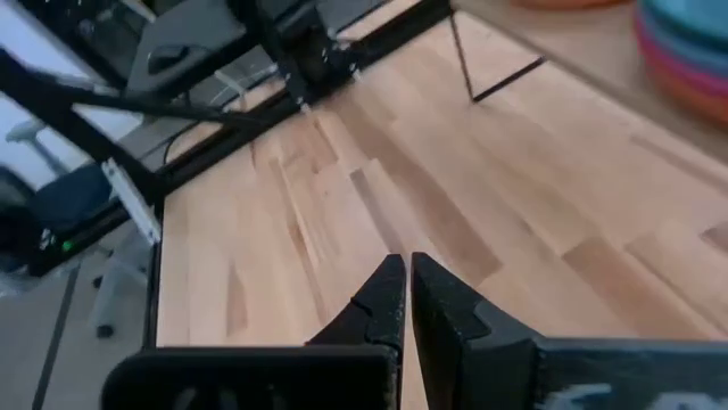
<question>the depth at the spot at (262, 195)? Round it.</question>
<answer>55 cm</answer>
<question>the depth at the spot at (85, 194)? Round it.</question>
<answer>155 cm</answer>
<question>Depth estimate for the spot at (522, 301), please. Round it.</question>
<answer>32 cm</answer>
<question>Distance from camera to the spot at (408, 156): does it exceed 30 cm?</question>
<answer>yes</answer>
